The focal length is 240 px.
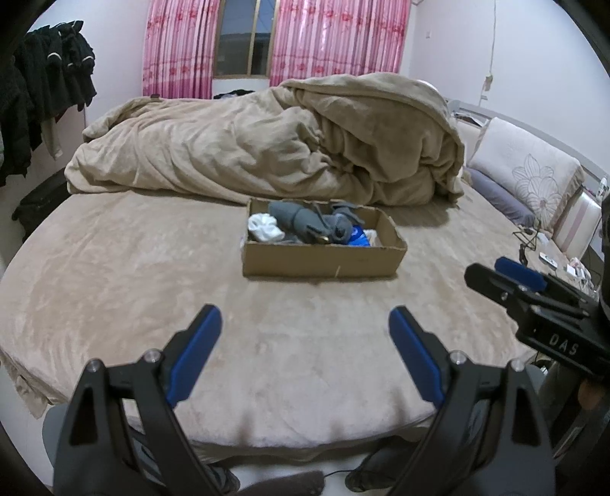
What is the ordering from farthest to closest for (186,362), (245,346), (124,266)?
(124,266), (245,346), (186,362)

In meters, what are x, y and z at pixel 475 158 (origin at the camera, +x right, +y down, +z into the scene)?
(1.095, -0.566, 1.115)

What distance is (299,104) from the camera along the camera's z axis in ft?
1.725

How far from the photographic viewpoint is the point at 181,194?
514 millimetres

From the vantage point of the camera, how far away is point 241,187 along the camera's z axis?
1.640 ft

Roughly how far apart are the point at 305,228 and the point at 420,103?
338 mm

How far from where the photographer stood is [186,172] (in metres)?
0.468

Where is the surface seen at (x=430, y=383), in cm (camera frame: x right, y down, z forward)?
(4.6, 5.0, 6.5)

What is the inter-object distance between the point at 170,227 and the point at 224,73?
8.936 feet

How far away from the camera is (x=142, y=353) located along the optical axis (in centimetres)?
21.3

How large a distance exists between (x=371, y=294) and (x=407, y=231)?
10.03 inches

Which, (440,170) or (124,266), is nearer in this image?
(124,266)

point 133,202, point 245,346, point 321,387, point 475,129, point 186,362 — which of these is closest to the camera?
point 186,362

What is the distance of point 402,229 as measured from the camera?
53.0 centimetres

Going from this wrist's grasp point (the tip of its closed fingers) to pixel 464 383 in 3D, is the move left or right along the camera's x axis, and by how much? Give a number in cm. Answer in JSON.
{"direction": "right", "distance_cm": 5.6}

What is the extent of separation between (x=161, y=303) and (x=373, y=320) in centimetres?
29.7

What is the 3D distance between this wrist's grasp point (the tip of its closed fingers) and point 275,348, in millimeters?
159

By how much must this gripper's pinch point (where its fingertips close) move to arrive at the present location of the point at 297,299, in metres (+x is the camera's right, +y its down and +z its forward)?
(-0.008, 0.038, 0.192)

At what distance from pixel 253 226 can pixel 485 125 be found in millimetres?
1673

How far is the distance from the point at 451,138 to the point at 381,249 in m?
0.393

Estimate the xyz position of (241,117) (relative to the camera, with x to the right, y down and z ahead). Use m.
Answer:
(-0.153, -0.317, 0.499)

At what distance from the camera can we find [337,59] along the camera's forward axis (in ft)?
6.637

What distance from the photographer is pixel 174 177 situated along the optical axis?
0.477 meters

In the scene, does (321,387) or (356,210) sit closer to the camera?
(321,387)

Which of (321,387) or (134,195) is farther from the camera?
(134,195)

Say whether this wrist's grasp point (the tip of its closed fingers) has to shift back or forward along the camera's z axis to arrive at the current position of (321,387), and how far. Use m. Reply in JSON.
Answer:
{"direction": "forward", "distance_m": 0.103}

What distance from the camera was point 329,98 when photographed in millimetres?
434
